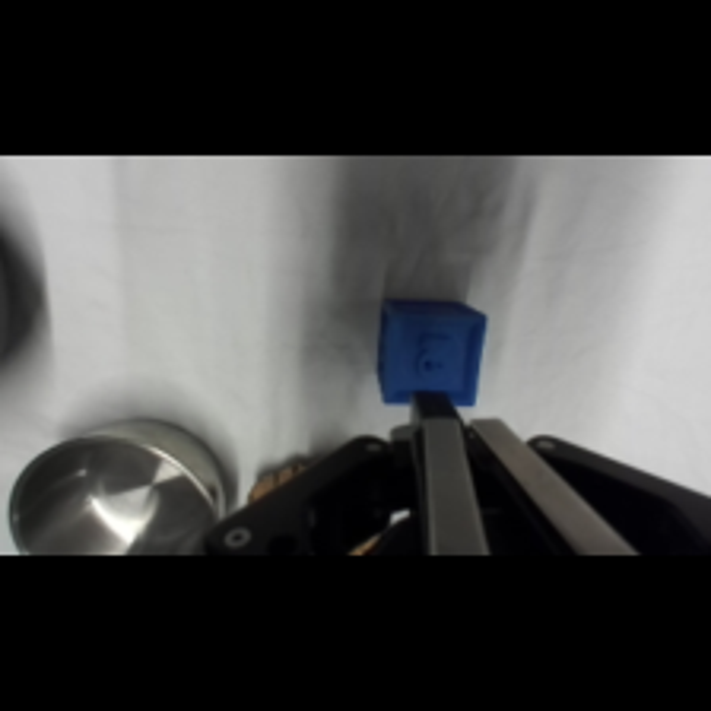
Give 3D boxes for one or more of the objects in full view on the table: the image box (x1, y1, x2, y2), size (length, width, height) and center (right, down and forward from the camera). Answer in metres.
1. blue cube: [378, 302, 486, 406]; [0.059, 0.056, 0.051]; [0.043, -0.005, 0.244] m

